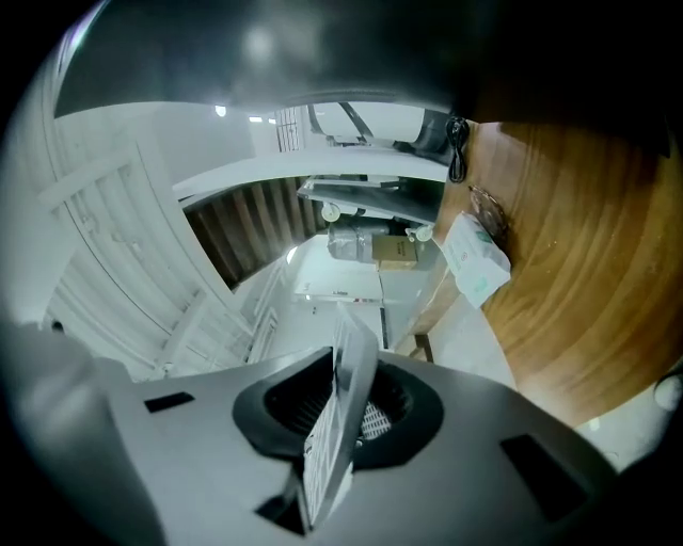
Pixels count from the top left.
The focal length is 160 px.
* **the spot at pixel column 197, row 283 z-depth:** 64.4 in
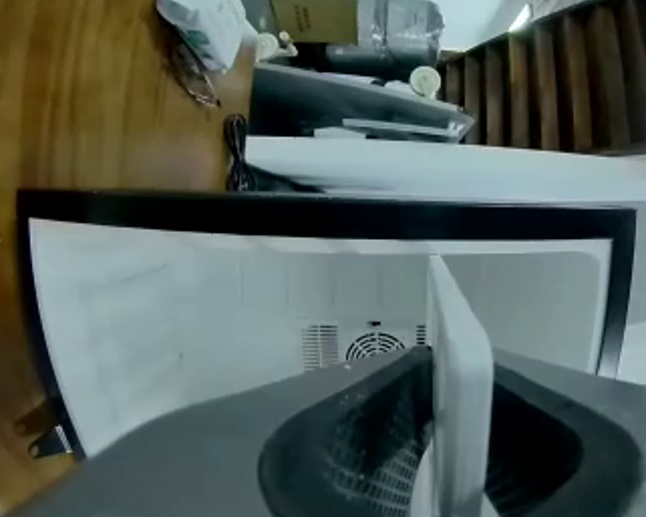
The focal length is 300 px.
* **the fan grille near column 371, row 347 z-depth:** 15.8 in
